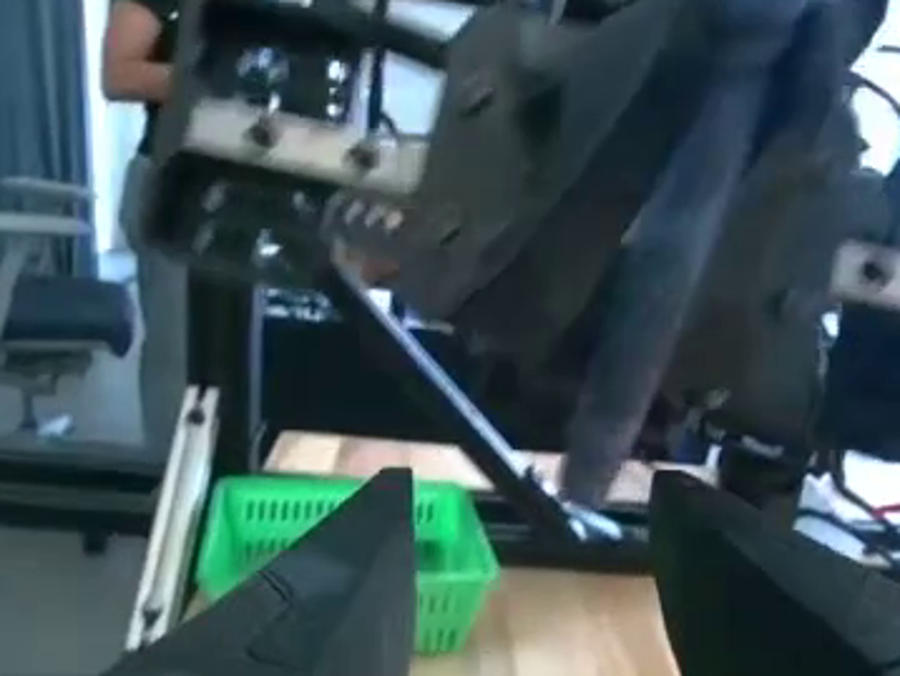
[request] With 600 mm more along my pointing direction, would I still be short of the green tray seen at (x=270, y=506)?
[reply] no
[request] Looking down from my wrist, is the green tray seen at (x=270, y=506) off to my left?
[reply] yes
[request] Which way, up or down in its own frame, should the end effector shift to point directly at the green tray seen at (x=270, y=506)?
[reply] down
